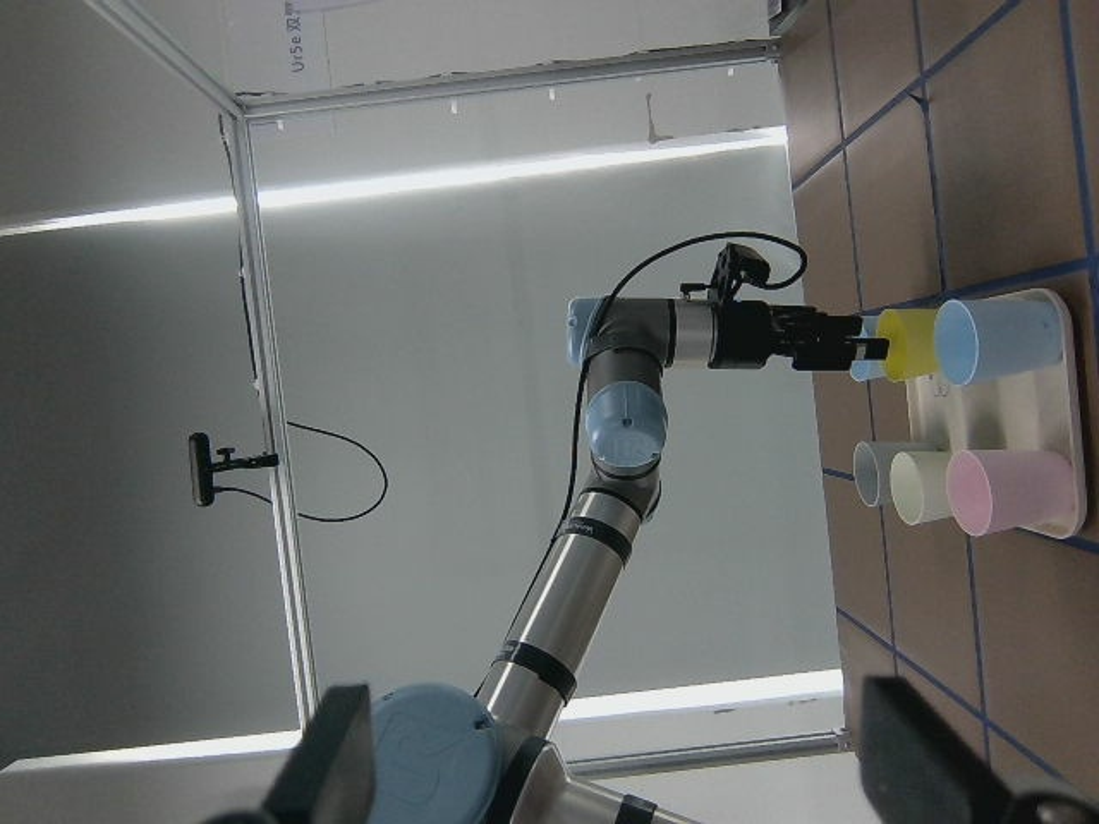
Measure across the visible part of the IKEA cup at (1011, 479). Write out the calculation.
True size ≈ 6.6 cm
Edge pixels: (1011, 450), (1011, 527)
Apparent size = 527 − 450 = 77 px
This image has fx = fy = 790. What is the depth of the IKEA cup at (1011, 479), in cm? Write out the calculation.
Depth = focal length × true size ÷ apparent size = 790 × 6.6 ÷ 77 = 67.7 cm
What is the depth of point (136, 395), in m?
2.406
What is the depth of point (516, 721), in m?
0.660
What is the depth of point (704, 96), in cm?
218.8
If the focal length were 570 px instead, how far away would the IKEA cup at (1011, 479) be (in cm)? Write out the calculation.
Depth = focal length × true size ÷ apparent size = 570 × 6.6 ÷ 77 = 48.9 cm
